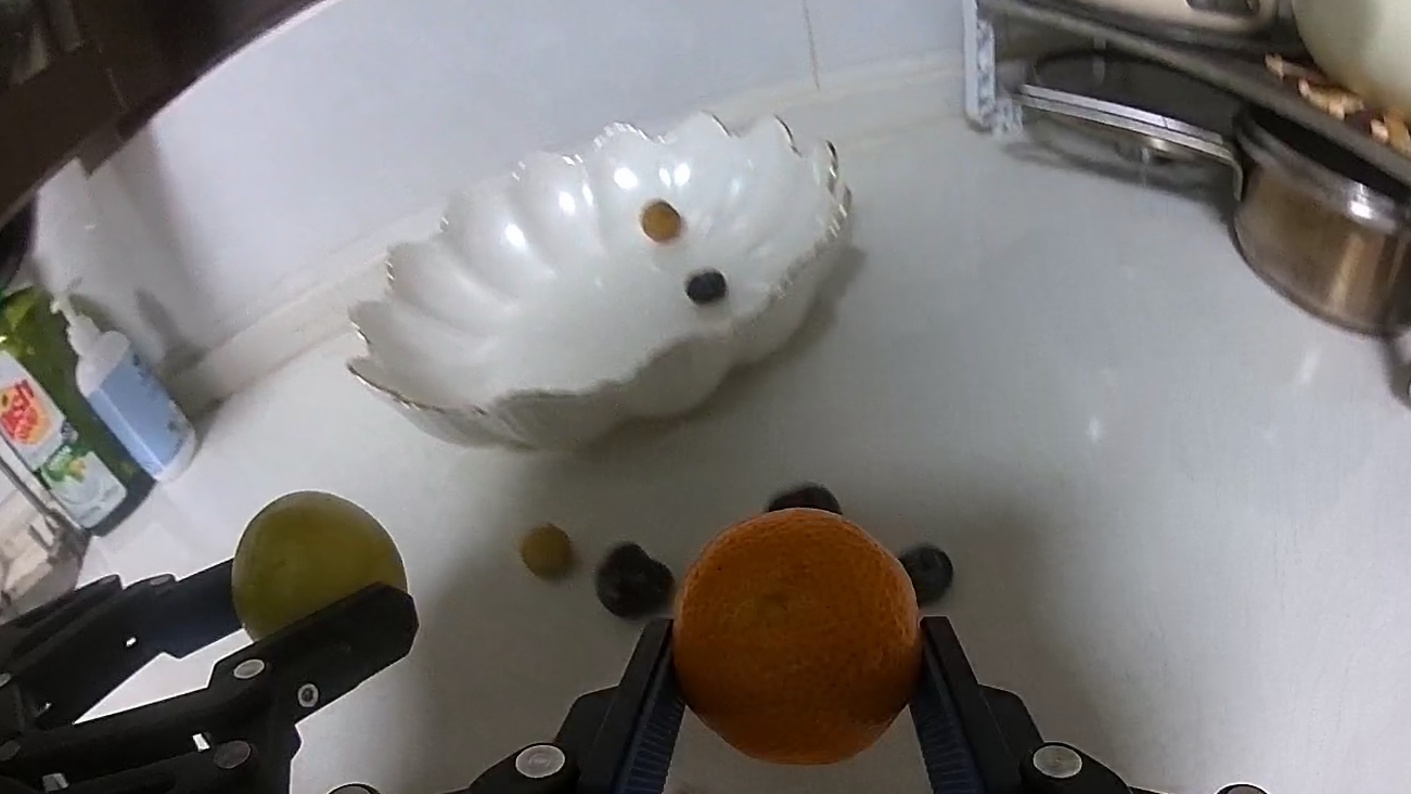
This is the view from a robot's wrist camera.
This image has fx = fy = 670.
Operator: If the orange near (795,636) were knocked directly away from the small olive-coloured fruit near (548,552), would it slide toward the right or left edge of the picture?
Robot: right
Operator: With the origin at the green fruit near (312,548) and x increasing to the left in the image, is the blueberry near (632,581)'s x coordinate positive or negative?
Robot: negative
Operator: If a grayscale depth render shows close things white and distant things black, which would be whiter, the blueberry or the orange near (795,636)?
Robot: the orange
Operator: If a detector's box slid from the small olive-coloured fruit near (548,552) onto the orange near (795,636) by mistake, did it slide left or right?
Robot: right
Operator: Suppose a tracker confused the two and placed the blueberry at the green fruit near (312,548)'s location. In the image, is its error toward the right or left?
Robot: left
